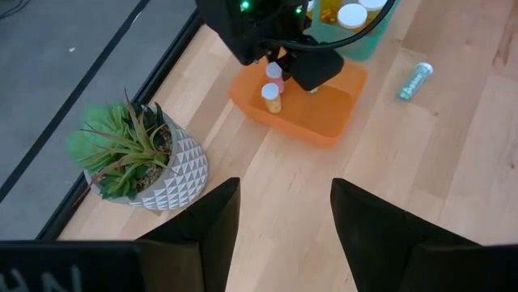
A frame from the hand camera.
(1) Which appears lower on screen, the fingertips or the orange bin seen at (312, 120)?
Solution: The fingertips are lower in the image.
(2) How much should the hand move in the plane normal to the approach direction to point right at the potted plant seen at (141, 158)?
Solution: The in-plane displacement from the gripper axis to the potted plant seen at (141, 158) amounts to 14.9 centimetres to the left and 5.8 centimetres down.
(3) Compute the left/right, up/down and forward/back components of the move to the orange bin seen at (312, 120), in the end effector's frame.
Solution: Measured from the fingertips in the gripper's own frame, the orange bin seen at (312, 120) lies 7.5 centimetres to the right, 5.2 centimetres down and 33.8 centimetres forward.
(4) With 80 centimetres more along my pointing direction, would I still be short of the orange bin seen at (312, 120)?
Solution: no
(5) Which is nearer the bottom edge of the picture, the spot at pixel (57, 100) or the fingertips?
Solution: The fingertips are nearer the bottom of the picture than the spot at pixel (57, 100).
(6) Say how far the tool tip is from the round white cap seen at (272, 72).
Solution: Close to 33.3 centimetres.
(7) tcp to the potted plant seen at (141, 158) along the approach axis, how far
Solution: 18.2 centimetres forward.
